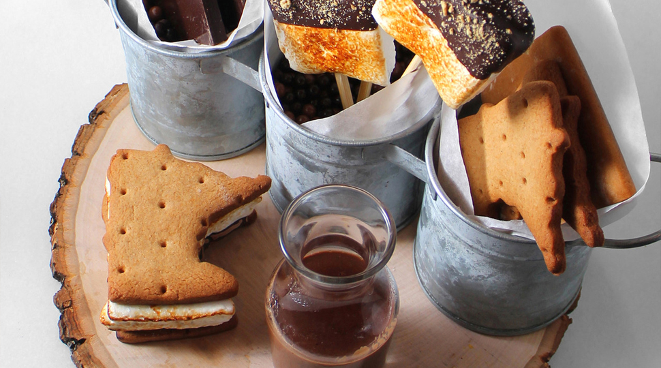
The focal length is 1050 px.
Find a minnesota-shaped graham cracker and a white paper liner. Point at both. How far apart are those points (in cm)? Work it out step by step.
Minnesota-shaped graham cracker: at (520, 163), depth: about 45.0 cm
White paper liner: at (369, 110), depth: about 49.4 cm
Gap in the image plane: about 6.8 cm
Depth gap = 49.4 - 45.0 = 4.4 cm
Total distance = sqrt(gap in the image plane^2 + depth gap^2) = sqrt(6.8^2 + 4.4^2) = 8.1 cm
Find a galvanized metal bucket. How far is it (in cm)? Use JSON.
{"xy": [341, 161], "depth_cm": 51.3}
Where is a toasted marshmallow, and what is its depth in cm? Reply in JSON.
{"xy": [166, 315], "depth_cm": 50.2}
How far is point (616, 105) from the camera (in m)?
0.469
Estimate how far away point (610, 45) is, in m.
0.469
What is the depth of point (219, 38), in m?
0.537
